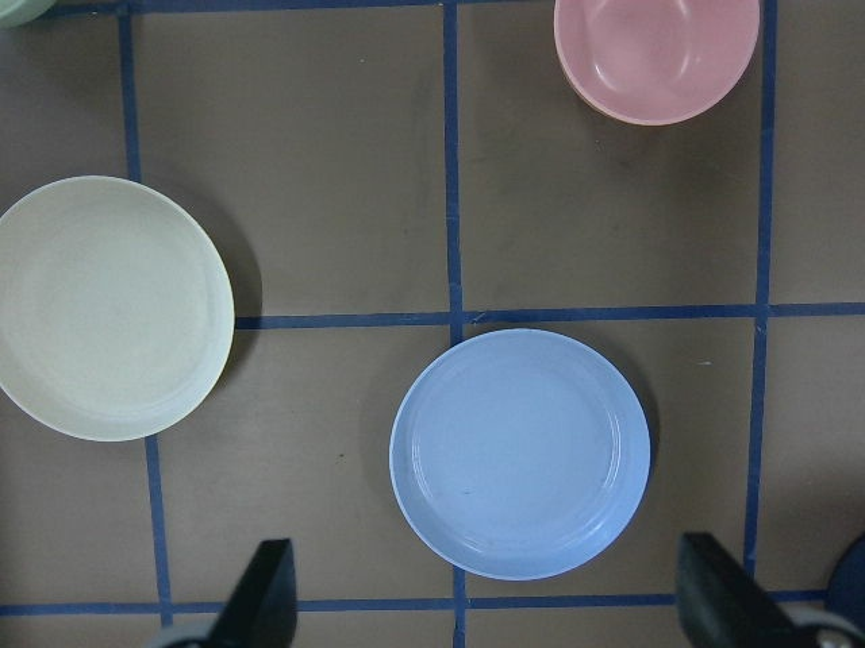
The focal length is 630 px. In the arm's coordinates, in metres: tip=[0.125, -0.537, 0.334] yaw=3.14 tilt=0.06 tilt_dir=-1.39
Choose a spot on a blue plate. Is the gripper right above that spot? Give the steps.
Blue plate: pixel (522, 454)
Where the gripper would land: (456, 374)
Gap right in the image: about 0.051 m
Gap up in the image: about -0.067 m
Image right, in the arm's axes = (cos(yaw), sin(yaw)) = (cos(3.14), sin(3.14)) = (-1.000, 0.002)
Image up, in the arm's axes = (-sin(yaw), cos(yaw)) = (-0.002, -1.000)
Move = gap right * image right + gap up * image up = 0.051 * (-1.000, 0.002) + (-0.067) * (-0.002, -1.000) = (-0.051, 0.067) m
New position = tip + move = (0.125, -0.537) + (-0.051, 0.067) = (0.074, -0.470) m
Length of the move = sqrt((-0.051)^2 + 0.067^2) = 0.084 m
Lined up (within 0.02 m)? 0.084 >= 0.02, so no
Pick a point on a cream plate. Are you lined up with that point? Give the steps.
Cream plate: pixel (110, 307)
Where the gripper would land: (456, 374)
Gap right in the image: about -0.269 m
Gap up in the image: about 0.059 m
Image right, in the arm's axes = (cos(yaw), sin(yaw)) = (cos(3.14), sin(3.14)) = (-1.000, 0.002)
Image up, in the arm's axes = (-sin(yaw), cos(yaw)) = (-0.002, -1.000)
Move = gap right * image right + gap up * image up = -0.269 * (-1.000, 0.002) + 0.059 * (-0.002, -1.000) = (0.269, -0.060) m
New position = tip + move = (0.125, -0.537) + (0.269, -0.060) = (0.394, -0.597) m
Length of the move = sqrt(0.269^2 + (-0.060)^2) = 0.276 m
Lined up (within 0.02 m)? 0.276 >= 0.02, so no
